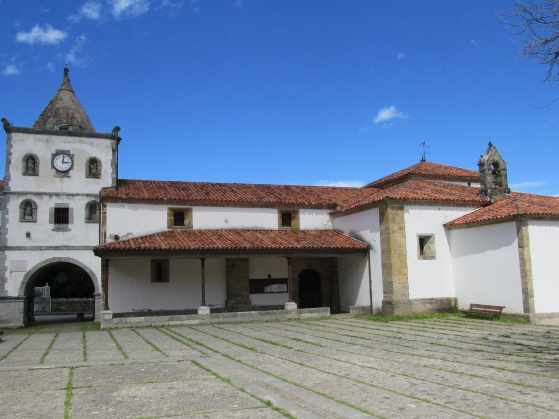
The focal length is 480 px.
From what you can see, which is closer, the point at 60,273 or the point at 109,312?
the point at 109,312

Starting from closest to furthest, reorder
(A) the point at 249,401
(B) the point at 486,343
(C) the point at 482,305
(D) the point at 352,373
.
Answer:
(A) the point at 249,401 < (D) the point at 352,373 < (B) the point at 486,343 < (C) the point at 482,305

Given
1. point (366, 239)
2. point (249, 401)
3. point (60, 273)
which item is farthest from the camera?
point (60, 273)

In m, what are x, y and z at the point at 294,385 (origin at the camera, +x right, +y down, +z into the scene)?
(0.22, 2.62, 7.11)

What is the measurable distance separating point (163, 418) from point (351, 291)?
53.8ft

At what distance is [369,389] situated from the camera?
682 cm

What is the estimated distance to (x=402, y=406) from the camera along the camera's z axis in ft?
19.3

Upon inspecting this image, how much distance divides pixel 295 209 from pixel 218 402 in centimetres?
1700

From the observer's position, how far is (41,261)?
809 inches

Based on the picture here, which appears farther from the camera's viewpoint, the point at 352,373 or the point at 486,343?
the point at 486,343

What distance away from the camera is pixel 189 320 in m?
17.9

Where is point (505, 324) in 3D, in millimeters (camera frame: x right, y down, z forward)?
(7267, 3694, 15493)

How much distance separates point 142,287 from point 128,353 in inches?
359

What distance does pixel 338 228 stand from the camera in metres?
23.0

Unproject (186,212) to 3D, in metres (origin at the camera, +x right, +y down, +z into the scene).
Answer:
(-4.16, 0.14, 21.42)

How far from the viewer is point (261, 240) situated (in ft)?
66.5

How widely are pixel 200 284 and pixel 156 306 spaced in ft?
6.65

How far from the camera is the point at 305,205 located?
22955mm

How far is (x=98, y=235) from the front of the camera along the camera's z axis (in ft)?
70.3

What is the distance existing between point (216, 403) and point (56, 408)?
2.02 metres

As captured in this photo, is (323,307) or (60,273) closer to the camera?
(323,307)

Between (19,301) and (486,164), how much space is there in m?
20.7

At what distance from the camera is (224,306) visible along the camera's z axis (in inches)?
817
